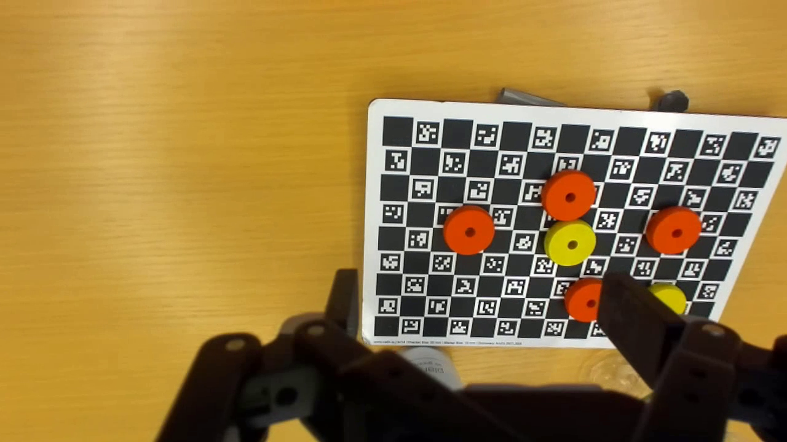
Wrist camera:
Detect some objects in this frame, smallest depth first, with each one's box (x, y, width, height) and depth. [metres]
- checkered calibration board: [362, 99, 425, 248]; 0.310 m
- red disc: [542, 170, 54, 51]; 0.322 m
- red disc: [646, 206, 56, 48]; 0.330 m
- red disc: [443, 206, 52, 49]; 0.331 m
- yellow disc: [544, 220, 52, 46]; 0.339 m

